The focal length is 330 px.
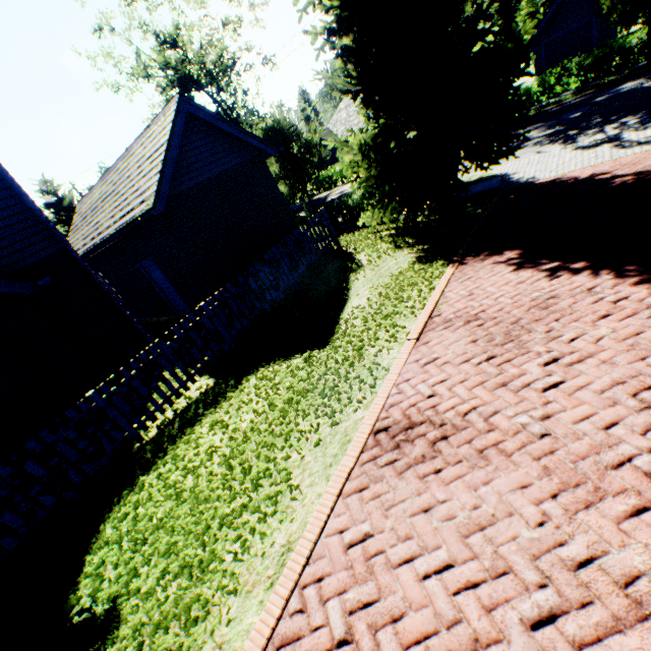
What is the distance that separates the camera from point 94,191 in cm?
1487

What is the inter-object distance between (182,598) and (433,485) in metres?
2.81

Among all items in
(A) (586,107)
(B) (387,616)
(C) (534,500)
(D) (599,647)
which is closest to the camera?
(D) (599,647)

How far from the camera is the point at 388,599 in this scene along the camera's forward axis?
2.63 metres

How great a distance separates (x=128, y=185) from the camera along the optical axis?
1096cm

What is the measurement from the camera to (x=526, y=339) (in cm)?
446

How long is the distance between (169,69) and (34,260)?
33829 mm

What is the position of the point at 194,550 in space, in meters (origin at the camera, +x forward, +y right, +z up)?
(3.70, -1.49, -2.56)

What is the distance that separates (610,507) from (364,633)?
84.5 inches

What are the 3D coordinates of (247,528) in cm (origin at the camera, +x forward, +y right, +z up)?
(374, -90, -233)

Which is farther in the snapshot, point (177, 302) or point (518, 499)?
point (177, 302)

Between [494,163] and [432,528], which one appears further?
[494,163]

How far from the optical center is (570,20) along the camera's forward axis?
25500mm

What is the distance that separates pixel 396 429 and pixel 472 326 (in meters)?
2.29

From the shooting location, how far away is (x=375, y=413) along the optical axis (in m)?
4.38

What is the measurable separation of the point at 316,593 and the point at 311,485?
1.11 meters

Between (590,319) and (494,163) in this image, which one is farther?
(494,163)

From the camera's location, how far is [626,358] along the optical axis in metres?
3.56

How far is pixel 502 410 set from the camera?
3.64m

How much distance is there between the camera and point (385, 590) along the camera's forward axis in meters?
2.70

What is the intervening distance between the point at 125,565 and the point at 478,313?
6.04m

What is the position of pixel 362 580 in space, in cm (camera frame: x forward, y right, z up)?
(283, 32, -221)

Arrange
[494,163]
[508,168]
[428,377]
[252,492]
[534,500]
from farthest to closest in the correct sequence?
[508,168] → [494,163] → [428,377] → [252,492] → [534,500]
